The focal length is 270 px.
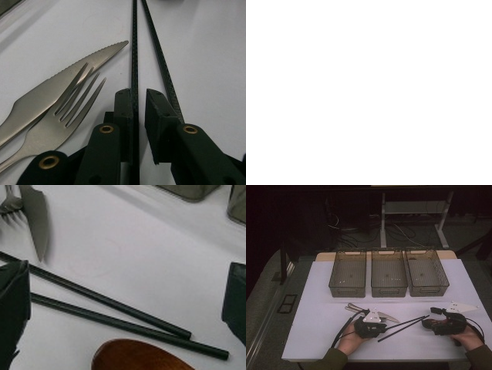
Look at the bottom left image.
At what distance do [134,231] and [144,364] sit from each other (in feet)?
0.358

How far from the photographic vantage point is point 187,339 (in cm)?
14.9

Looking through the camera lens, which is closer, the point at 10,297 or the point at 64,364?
the point at 10,297

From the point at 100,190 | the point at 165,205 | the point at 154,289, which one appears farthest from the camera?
the point at 100,190

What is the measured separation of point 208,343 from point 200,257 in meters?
0.060

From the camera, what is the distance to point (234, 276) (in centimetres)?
9.3

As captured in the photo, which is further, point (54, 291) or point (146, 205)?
point (146, 205)

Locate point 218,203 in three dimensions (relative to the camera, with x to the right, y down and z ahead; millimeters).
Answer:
(75, -59, 218)

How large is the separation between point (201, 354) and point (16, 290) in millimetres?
103

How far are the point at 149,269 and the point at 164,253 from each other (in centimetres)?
1.8

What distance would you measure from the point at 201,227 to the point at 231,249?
0.094 feet

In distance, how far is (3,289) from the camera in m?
0.071

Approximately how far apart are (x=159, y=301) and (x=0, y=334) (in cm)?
11.0

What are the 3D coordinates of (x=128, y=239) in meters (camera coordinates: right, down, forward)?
(0.003, -0.029, 0.202)

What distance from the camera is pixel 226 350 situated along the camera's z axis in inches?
5.68

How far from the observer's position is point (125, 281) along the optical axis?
7.00 inches

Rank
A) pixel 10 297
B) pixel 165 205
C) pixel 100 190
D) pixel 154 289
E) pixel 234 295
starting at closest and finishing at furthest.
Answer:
pixel 10 297 → pixel 234 295 → pixel 154 289 → pixel 165 205 → pixel 100 190

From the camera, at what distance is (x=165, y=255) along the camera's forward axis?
0.619 feet

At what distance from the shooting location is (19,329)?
0.082 metres

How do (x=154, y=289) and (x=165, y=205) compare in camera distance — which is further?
(x=165, y=205)

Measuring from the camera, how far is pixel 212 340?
14.8 cm

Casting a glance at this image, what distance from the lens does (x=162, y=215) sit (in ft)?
0.708

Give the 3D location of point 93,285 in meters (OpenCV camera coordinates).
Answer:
(-0.020, 0.005, 0.179)
